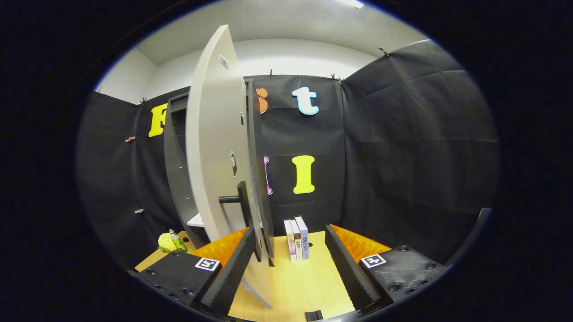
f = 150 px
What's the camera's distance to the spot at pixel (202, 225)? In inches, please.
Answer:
~18.9 inches
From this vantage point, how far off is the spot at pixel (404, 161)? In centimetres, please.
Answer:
~53.7 centimetres
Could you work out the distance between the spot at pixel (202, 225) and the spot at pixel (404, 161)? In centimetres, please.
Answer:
~94.6 centimetres
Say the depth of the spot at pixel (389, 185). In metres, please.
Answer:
~0.625 metres
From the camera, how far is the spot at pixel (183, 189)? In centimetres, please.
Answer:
~52.3 centimetres
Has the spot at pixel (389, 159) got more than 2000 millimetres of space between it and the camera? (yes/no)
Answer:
No
